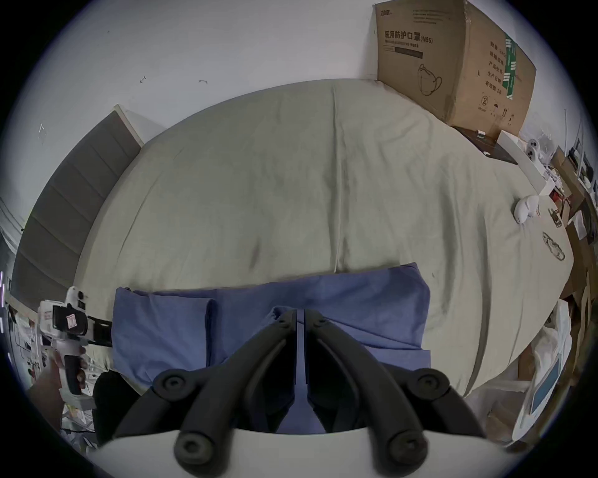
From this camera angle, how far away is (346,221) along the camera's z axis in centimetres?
22.2

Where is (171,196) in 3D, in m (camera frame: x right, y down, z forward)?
(-0.285, -0.096, 0.323)

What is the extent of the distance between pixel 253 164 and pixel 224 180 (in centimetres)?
6.5

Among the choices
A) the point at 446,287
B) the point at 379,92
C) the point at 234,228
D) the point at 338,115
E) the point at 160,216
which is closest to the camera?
the point at 446,287

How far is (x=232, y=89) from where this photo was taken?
670 mm

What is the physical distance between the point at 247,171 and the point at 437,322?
0.374m

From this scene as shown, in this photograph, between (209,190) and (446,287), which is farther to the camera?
(209,190)

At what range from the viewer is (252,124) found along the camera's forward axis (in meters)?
0.430

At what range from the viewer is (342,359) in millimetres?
56

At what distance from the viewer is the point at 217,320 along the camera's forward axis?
0.602 ft

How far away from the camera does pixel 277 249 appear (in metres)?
0.218

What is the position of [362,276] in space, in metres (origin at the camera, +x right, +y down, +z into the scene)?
(0.068, 0.040, 0.178)

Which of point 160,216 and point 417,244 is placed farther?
point 160,216

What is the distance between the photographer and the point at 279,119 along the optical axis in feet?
1.350

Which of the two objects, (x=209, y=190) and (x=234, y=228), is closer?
(x=234, y=228)

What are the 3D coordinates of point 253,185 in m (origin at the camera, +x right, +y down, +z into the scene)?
(-0.077, -0.092, 0.285)

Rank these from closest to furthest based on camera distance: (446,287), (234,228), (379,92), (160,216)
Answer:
(446,287) → (234,228) → (160,216) → (379,92)

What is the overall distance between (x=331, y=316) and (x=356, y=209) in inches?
5.57

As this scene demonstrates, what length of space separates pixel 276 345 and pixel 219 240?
20.7 centimetres

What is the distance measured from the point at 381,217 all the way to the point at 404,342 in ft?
0.511

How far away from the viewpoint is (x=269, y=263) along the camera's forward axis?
211 millimetres

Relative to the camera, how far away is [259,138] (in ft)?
1.216

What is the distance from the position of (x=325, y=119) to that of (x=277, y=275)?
398 mm
